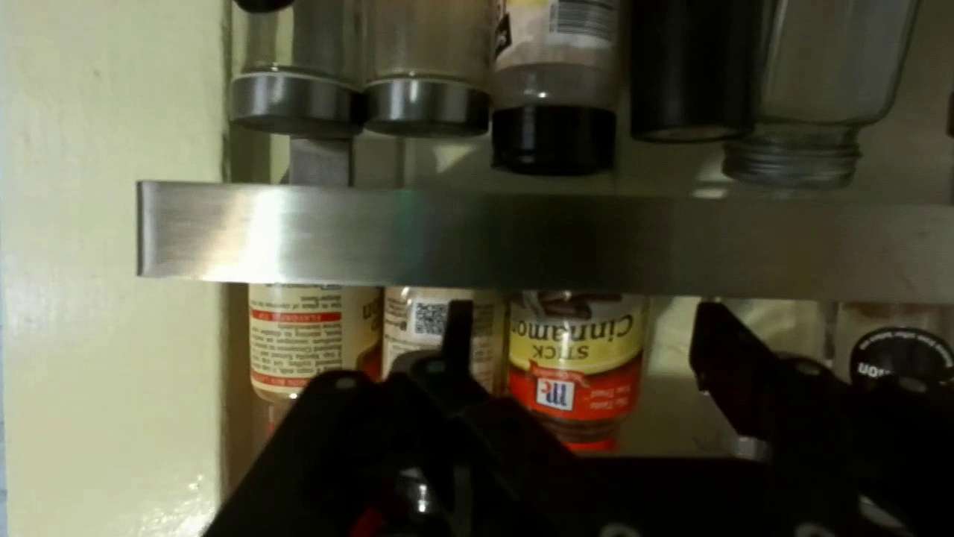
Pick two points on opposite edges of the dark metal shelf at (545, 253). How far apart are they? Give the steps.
True span ≈ 2.2 cm
Opposite edges: (544, 287), (547, 195)
Apparent span = √((547 - 544)² + (287 - 195)²) = 92 px
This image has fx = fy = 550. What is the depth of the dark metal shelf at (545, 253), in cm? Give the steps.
Depth = focal length · true span / apparent span = 550 · 2.2 / 92 = 13.2 cm
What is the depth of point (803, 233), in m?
0.132
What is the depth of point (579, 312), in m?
0.155
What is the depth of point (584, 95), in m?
0.172
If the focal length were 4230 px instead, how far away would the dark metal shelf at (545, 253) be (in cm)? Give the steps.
Depth = focal length · true span / apparent span = 4230 · 2.2 / 92 = 101.2 cm
